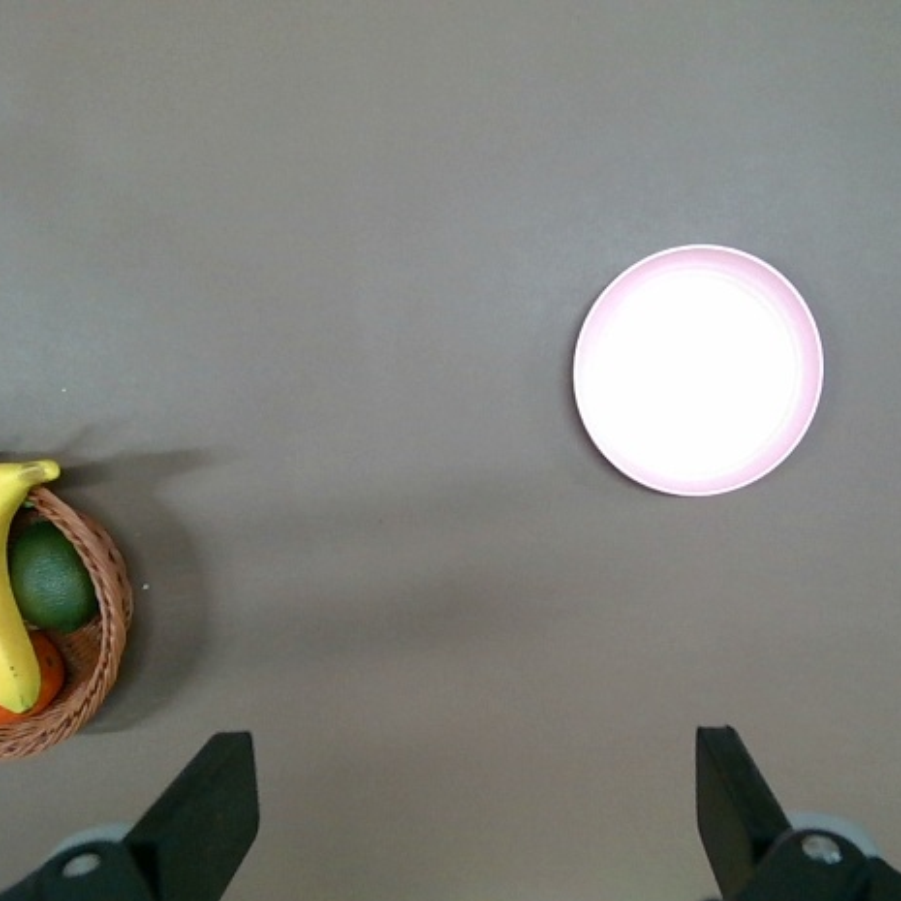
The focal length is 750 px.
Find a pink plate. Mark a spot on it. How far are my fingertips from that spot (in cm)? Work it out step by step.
Where the fingertips would meet: pixel (476, 741), depth ≈ 16.4 cm
Pink plate: pixel (698, 369), depth ≈ 60.0 cm
Ahead = object depth − fingertip depth = 60.0 − 16.4 = 43.6 cm
Right of the fingertips ≈ 14.9 cm
Down from the fingertips ≈ -13.9 cm
Distance = √(ahead² + right² + down²) = √(43.6² + 14.9² + (-13.9)²) = 48.1 cm
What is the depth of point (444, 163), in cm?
59.3
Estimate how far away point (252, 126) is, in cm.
59.3
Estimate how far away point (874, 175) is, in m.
0.586
